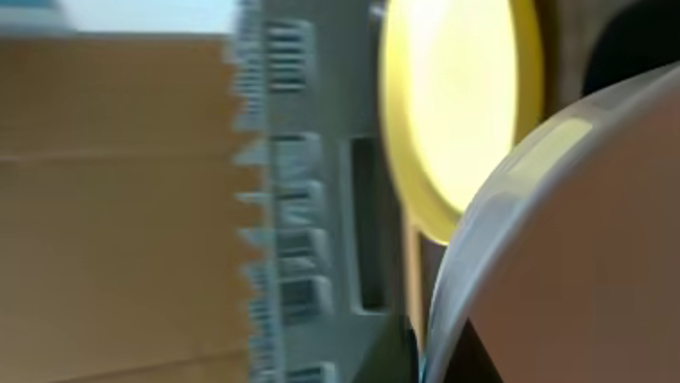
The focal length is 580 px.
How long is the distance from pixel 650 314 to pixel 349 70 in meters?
0.402

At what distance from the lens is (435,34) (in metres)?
0.345

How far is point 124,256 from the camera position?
1.070 metres

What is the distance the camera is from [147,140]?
3.589 ft

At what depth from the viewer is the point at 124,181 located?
3.541 ft

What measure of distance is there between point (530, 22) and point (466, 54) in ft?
0.219

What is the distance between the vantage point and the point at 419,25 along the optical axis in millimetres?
359

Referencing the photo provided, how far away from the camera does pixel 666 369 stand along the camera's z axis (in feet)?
0.386

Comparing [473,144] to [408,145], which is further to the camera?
[408,145]

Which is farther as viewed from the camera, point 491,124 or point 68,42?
point 68,42

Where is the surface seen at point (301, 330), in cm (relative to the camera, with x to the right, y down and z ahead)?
(-2.9, 11.1, 48.6)

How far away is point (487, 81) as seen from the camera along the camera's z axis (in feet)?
0.962

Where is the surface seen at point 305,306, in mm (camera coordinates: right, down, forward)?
(-26, 93, 487)

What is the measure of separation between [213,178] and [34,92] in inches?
12.97

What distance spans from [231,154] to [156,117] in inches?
5.85

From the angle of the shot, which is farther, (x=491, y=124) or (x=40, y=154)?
(x=40, y=154)

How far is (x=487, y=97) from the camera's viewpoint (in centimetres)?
29.6

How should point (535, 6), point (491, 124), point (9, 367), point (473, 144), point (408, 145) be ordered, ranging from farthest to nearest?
point (9, 367) → point (408, 145) → point (473, 144) → point (491, 124) → point (535, 6)

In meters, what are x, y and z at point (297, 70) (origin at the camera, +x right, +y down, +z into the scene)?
(-0.034, -0.101, 0.486)

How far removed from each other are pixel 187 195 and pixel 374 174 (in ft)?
2.222

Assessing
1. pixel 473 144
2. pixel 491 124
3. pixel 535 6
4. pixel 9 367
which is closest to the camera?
pixel 535 6

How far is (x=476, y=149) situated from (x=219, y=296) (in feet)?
2.853

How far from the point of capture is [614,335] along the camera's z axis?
0.377 feet
